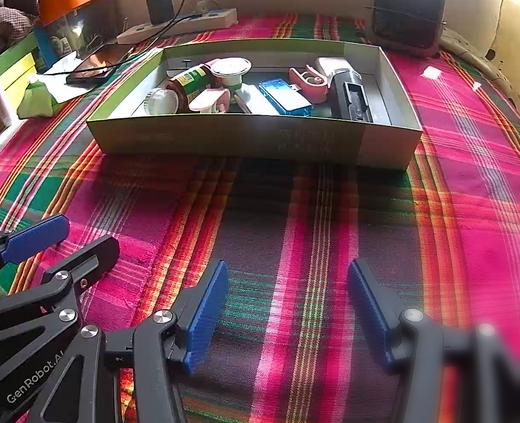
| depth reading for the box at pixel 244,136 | 16 cm |
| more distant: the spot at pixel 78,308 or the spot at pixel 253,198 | the spot at pixel 253,198 |
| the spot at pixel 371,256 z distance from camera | 13 cm |
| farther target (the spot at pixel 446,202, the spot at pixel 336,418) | the spot at pixel 446,202 |
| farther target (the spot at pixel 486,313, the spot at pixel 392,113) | the spot at pixel 392,113 |
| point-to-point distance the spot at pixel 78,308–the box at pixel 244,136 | 13 cm |
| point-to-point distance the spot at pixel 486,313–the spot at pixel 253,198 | 15 cm |
